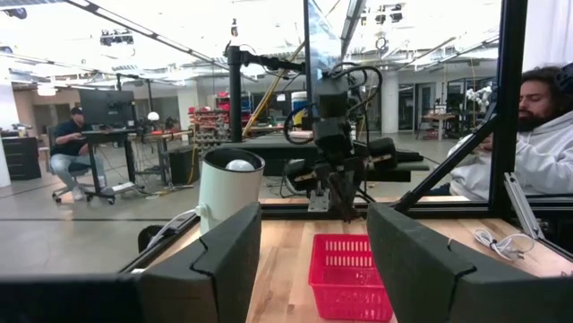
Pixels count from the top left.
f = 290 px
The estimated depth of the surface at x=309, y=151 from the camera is 1.07 m.
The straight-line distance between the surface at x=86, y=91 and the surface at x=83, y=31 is 1.48 m.
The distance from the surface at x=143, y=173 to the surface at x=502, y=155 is 4.26 m.
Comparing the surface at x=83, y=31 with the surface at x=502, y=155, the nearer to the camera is the surface at x=502, y=155.
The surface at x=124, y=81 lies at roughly 4.53 m from the camera.
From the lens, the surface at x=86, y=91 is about 3.42 m away.
